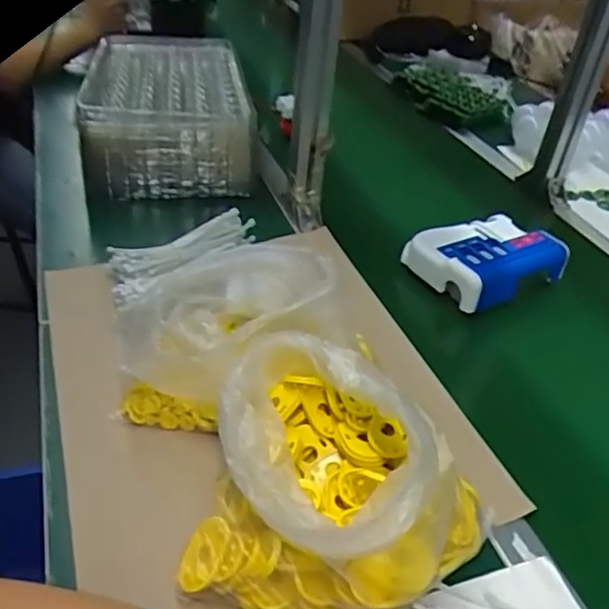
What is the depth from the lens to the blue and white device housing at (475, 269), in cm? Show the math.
Edge pixels: (417, 276), (565, 244)
Real size parallel to the image plane: about 20.0 cm
Size in pixels = sqrt((565 - 417)^2 + (276 - 244)^2) = 151 px
Focal length: about 610 px
Depth = focal length * real size / size in pixels = 610 * 20.0 / 151 = 80.8 cm
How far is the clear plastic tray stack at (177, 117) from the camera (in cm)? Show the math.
Edge pixels: (76, 117), (255, 117)
Real size parallel to the image plane: about 28.9 cm
Size in pixels = 255 - 76 = 179 px
Depth = focal length * real size / size in pixels = 610 * 28.9 / 179 = 98.5 cm
